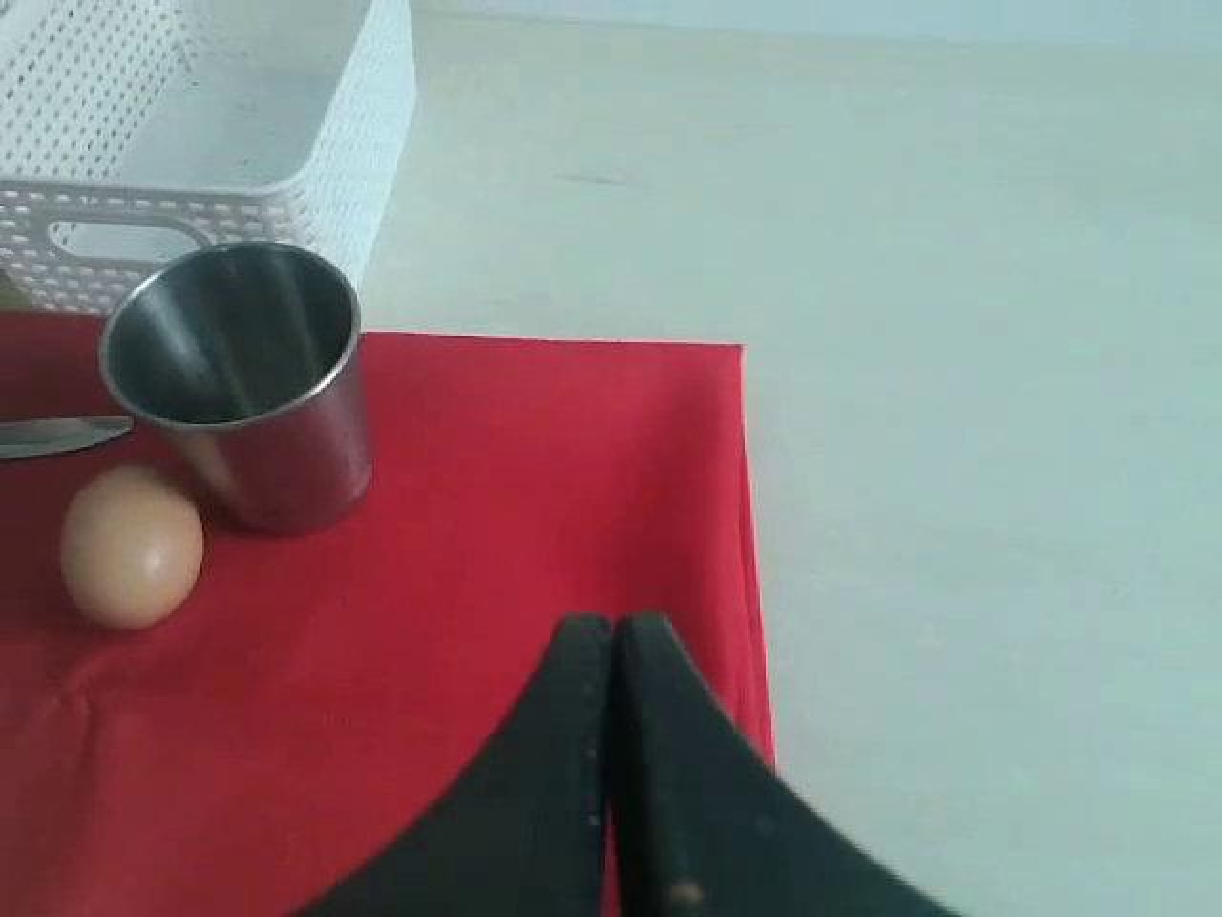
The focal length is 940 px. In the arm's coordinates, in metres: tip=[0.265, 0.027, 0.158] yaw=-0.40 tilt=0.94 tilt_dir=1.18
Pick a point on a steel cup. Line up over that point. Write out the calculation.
Steel cup: pixel (247, 381)
Spot straight below the gripper: (599, 882)
Offset right in the image ~ -0.132 m
Offset up in the image ~ 0.166 m
Image right, in the arm's axes = (cos(yaw), sin(yaw)) = (cos(-0.40), sin(-0.40)) = (0.921, -0.389)
Image up, in the arm's axes = (-sin(yaw), cos(yaw)) = (0.389, 0.921)
Move = offset right * image right + offset up * image up = -0.132 * (0.921, -0.389) + 0.166 * (0.389, 0.921) = (-0.057, 0.204) m
New position = tip + move = (0.265, 0.027) + (-0.057, 0.204) = (0.208, 0.231) m
Distance to move = sqrt((-0.057)**2 + 0.204**2) = 0.212 m
Lined up to begin with (within 0.02 m)? 0.212 >= 0.02, so no
